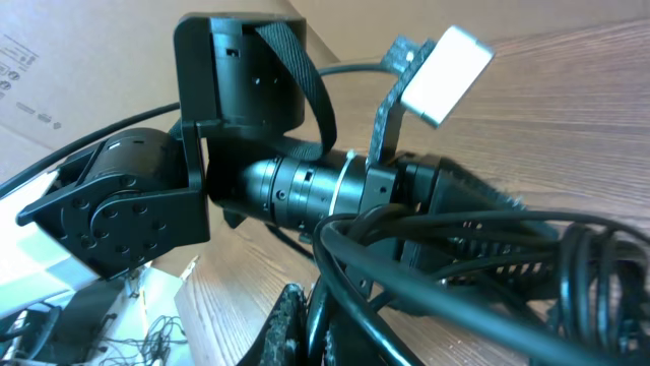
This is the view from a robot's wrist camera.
Pixel (625, 210) vs pixel (273, 348): is the first one farther from the camera?
Yes
Which object has the greater depth, pixel (170, 325) or pixel (574, 123)?
Pixel (170, 325)
If I'm looking through this camera, how far away is pixel (108, 317)?
3440 mm
